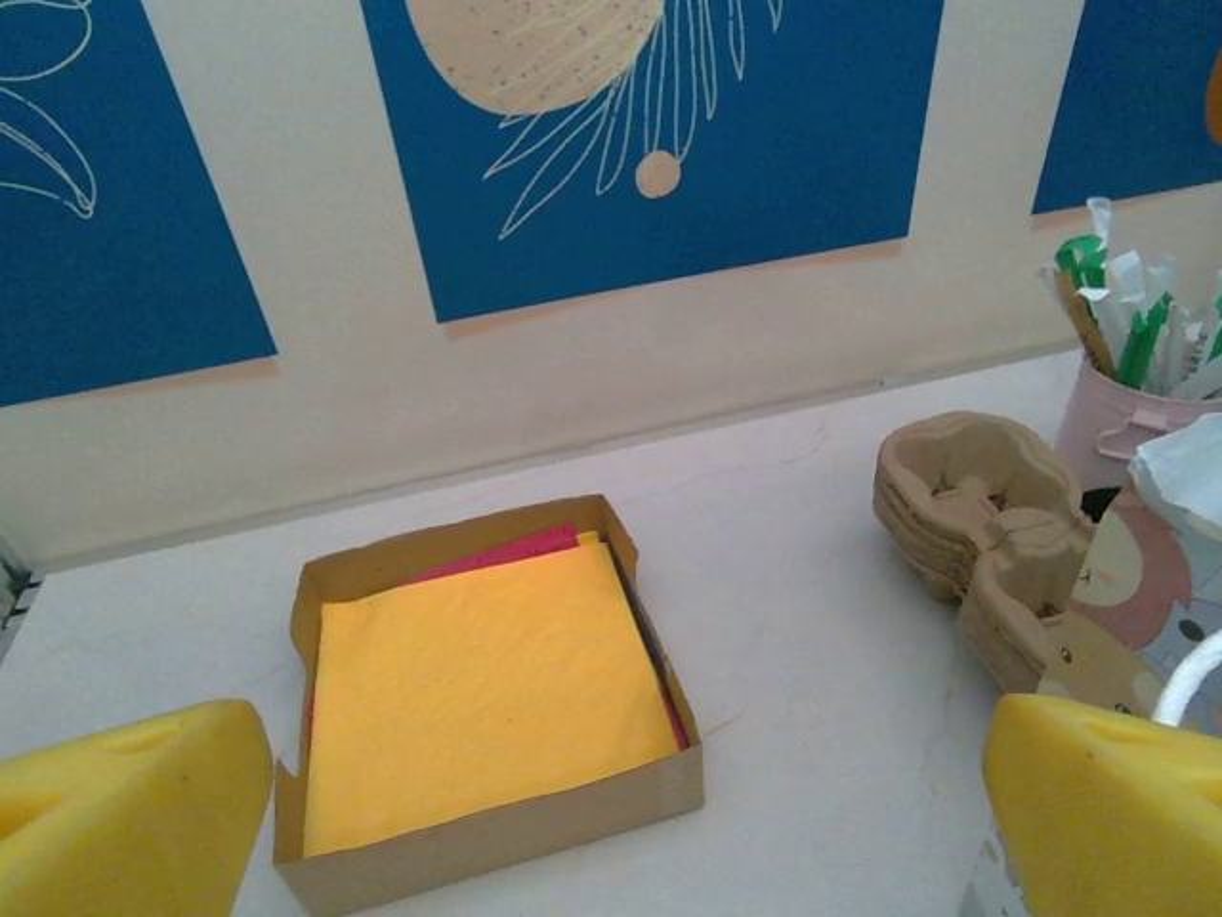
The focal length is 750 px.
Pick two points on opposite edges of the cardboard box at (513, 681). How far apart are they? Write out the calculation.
True size: about 21.8 cm
Opposite edges: (301, 745), (658, 639)
Size in pixels = sqrt((658 - 301)^2 + (745 - 639)^2) = 372 px
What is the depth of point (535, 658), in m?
0.469
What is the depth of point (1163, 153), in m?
0.680
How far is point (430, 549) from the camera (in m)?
0.516
